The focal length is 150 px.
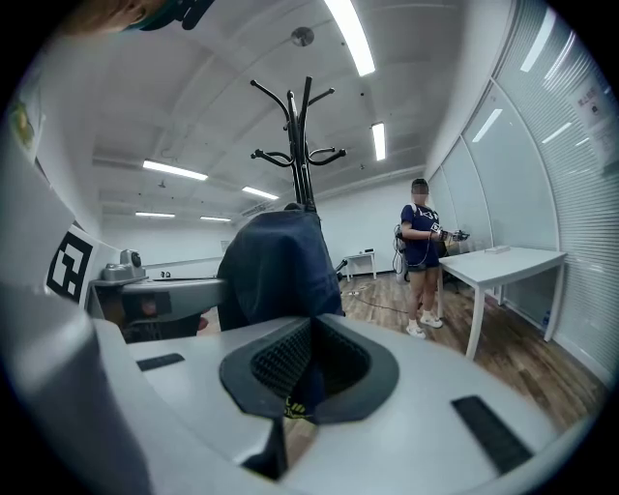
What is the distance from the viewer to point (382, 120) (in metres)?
2.435

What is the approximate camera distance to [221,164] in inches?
125.96

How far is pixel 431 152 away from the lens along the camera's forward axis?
237.9 centimetres

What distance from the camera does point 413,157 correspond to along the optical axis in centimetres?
315.0

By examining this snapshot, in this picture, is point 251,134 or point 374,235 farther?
point 374,235

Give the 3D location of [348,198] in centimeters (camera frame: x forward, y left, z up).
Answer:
(446.0, -115.5, 141.7)

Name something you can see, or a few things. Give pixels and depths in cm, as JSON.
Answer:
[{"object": "cloth", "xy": [278, 264], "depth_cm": 10.8}]

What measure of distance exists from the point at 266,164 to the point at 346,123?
7.740ft

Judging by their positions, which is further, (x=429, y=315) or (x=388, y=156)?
(x=388, y=156)

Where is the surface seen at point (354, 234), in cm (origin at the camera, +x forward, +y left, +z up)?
(438.1, -129.6, 26.7)

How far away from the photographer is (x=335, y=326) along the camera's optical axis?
88 millimetres

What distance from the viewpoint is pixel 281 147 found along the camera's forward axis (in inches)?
127.08

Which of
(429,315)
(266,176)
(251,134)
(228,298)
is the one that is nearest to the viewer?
(228,298)

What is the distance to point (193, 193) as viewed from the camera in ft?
12.788

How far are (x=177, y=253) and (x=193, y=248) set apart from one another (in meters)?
0.674

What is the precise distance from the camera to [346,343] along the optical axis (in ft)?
0.243

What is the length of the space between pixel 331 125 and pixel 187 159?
3487 mm

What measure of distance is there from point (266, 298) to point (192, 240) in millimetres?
6754
